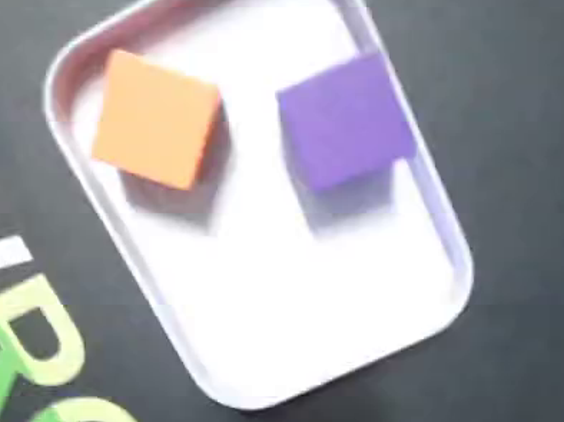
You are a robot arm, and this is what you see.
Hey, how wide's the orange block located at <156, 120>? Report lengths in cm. around 2.4 cm
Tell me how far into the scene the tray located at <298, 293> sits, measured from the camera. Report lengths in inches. around 5.5 in
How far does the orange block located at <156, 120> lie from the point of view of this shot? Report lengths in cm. around 10.7 cm
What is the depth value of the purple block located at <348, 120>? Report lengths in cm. around 10.4 cm
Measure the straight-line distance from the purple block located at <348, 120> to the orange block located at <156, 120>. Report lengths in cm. around 4.1 cm
